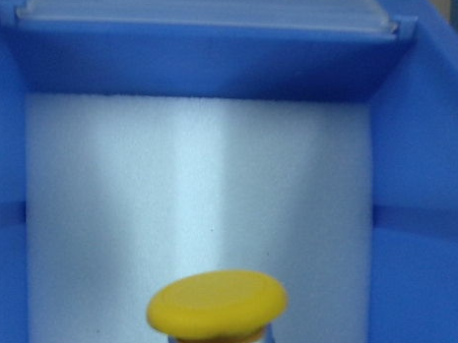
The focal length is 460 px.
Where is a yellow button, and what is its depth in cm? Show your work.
Location: (214, 308)
Edge pixels: (147, 318), (287, 298)
Size in pixels = sqrt((287 - 147)^2 + (318 - 298)^2) = 141 px
Physical size ≈ 4.3 cm
Distance from the camera = focal length * physical size / size in pixels = 460 * 4.3 / 141 = 14.0 cm
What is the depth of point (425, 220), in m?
0.189
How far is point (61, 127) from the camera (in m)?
0.224
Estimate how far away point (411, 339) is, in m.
0.199
